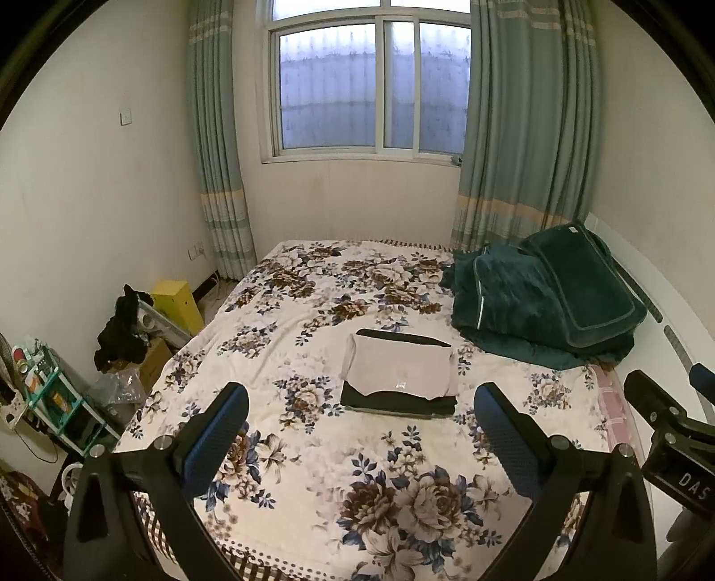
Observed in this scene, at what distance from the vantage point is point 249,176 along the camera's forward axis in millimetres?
1778

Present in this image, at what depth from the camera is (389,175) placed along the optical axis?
5.202 feet

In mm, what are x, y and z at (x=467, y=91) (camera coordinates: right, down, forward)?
(689, -1350, 1238)

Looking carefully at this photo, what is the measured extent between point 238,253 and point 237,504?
6.218 feet

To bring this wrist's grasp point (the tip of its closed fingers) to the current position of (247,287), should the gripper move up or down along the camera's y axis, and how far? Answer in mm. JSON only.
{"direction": "up", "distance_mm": 123}

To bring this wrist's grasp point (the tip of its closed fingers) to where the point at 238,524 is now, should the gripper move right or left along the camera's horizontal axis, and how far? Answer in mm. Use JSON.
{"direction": "left", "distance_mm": 299}

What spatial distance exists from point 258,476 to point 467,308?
0.912 meters

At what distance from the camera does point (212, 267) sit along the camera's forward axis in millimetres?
2163

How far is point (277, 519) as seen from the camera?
0.493 meters

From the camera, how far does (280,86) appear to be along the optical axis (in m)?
1.462

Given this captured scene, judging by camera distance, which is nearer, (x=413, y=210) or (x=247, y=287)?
(x=247, y=287)

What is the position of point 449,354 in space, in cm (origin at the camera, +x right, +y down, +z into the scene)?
(25.7, 14.1, 74.1)

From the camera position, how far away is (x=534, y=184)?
1291 mm

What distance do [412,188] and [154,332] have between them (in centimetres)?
184.2

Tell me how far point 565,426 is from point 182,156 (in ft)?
8.651

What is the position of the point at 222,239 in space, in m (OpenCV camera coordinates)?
(-1.101, -0.526, 1.973)

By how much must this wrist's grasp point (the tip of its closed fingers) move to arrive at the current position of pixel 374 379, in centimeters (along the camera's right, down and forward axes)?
(4.1, 16.4, 58.4)

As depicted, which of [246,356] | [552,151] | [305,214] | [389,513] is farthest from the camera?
[305,214]

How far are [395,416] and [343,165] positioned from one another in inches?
59.47

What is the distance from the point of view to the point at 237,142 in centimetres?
162.3

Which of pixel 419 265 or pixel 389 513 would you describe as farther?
pixel 419 265

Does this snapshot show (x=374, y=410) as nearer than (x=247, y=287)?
Yes

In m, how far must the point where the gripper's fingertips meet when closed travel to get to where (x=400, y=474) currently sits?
0.637

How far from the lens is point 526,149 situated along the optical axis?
3.879ft

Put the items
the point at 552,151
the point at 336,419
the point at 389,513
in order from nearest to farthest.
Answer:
the point at 389,513 → the point at 336,419 → the point at 552,151

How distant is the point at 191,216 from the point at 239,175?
508 millimetres

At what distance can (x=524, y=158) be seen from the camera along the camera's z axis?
1.217 meters
